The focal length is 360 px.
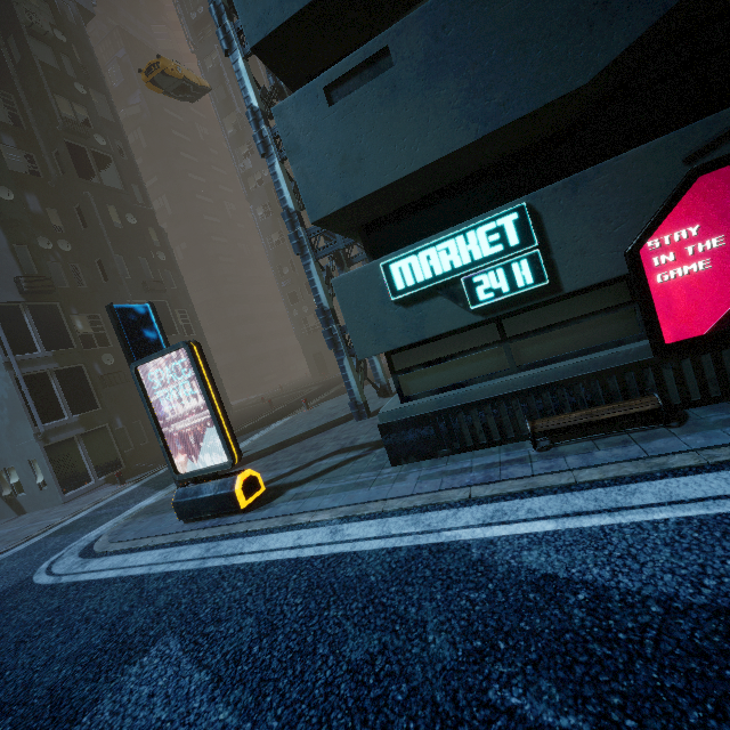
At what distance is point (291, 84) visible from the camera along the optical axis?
7.18 m

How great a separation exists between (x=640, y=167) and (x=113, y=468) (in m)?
20.9

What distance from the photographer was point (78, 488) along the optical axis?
50.7 ft

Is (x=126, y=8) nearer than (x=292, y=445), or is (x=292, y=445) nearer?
(x=292, y=445)

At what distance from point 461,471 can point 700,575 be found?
9.78ft

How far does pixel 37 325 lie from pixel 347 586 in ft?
62.1

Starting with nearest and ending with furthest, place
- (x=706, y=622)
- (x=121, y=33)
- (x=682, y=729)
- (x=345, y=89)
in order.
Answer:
1. (x=682, y=729)
2. (x=706, y=622)
3. (x=345, y=89)
4. (x=121, y=33)

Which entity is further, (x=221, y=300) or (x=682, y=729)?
(x=221, y=300)

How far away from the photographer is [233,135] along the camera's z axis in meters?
36.2

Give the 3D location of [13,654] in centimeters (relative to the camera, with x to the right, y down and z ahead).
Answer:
(-463, 380, 480)

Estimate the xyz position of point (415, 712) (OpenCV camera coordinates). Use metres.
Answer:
(0.33, 2.26, 2.38)

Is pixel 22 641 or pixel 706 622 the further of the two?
pixel 22 641

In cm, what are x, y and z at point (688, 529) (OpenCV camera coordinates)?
(271, 138, 306)

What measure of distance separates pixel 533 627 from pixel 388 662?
1.12 meters

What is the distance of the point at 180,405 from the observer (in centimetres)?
1092

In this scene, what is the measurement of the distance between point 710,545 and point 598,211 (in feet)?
13.4

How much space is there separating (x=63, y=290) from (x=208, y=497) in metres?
18.0

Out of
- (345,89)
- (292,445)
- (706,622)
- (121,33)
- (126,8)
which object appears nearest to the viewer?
(706,622)

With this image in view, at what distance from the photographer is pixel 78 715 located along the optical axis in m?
3.35

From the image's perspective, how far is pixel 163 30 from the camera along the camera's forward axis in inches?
2496

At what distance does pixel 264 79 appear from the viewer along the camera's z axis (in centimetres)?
3375

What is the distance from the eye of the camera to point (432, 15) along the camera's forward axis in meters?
5.13

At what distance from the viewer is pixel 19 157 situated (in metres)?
18.6
